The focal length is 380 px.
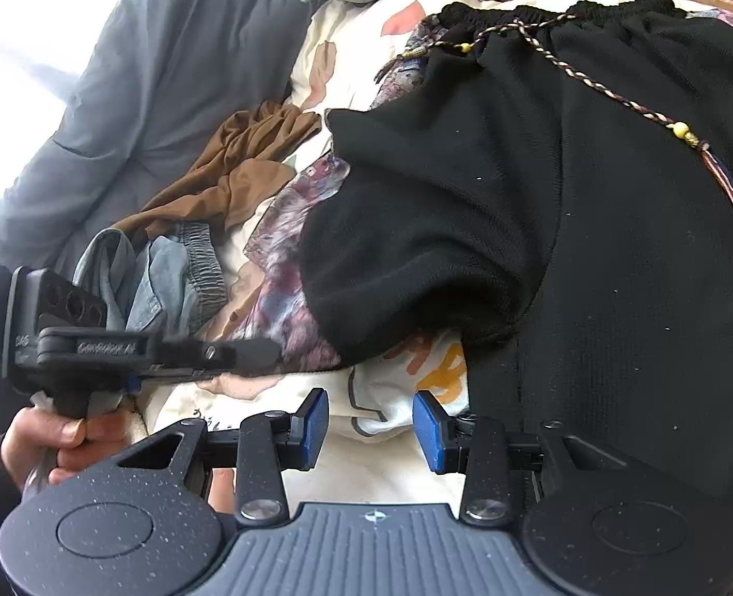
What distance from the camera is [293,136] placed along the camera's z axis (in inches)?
19.53

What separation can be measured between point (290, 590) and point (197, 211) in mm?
549

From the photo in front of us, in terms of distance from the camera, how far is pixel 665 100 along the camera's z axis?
0.18 meters

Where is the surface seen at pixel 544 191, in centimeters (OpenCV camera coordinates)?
(11.9, -7.2, 23.4)

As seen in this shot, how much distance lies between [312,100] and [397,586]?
64.7 cm

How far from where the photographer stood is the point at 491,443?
0.08m

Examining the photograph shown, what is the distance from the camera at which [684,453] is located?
0.13m

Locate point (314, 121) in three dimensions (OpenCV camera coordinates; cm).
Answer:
(-7.4, -24.5, 49.5)

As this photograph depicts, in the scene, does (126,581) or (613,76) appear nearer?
(126,581)

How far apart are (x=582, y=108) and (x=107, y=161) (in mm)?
724

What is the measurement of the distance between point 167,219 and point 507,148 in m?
0.46

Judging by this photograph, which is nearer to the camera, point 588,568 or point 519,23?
point 588,568

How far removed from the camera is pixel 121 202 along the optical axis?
1.983ft

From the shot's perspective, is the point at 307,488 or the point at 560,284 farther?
the point at 307,488

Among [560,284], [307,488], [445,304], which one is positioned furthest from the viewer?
[307,488]

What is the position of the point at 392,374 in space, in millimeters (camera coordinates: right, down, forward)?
(18, 53, 265)

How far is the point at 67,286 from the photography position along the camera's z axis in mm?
217

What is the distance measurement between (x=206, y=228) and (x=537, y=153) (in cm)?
45.1

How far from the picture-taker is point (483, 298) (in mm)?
232

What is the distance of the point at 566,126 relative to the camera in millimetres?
229

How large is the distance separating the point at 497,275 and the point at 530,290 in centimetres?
2.3

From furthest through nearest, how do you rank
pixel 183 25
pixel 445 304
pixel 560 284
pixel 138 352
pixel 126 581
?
pixel 183 25 > pixel 445 304 > pixel 560 284 > pixel 138 352 > pixel 126 581

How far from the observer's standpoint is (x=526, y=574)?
1.60 inches
